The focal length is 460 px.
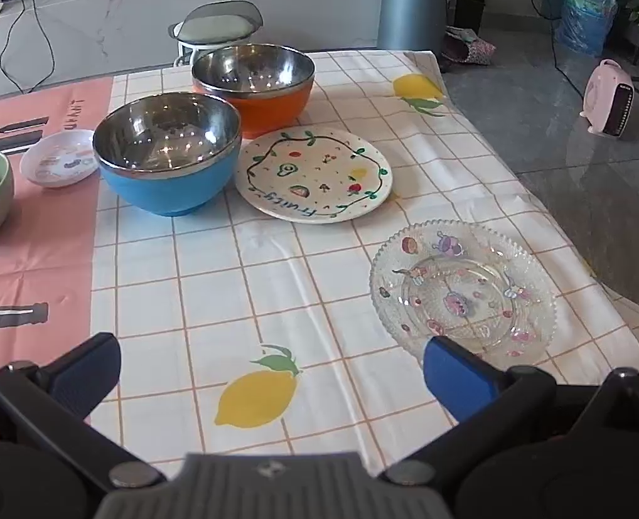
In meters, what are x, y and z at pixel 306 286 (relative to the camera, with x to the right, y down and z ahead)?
(-0.010, 0.020, 0.354)

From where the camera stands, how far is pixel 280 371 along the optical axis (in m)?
0.303

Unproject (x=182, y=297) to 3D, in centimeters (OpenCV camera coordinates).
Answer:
(-10.0, 2.9, 33.7)

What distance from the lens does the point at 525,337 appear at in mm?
321

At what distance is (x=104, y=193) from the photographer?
0.413m

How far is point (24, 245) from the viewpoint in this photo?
0.357 meters

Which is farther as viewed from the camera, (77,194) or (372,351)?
(77,194)

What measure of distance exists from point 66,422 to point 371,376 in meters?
0.254

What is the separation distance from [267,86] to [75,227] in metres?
0.253

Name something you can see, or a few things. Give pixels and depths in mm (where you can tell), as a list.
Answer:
- worktop (181,281): 348 mm
- clear glass plate (464,290)
- painted plate (313,174): 437 mm

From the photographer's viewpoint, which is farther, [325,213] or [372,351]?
[325,213]

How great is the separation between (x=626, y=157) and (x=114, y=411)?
1627 millimetres

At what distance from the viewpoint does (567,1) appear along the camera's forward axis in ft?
6.338

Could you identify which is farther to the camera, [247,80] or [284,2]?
[284,2]

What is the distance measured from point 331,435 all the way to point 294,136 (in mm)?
310

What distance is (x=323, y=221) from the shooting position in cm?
38.5

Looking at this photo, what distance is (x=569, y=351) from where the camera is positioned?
0.322 meters

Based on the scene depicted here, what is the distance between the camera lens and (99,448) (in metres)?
0.062
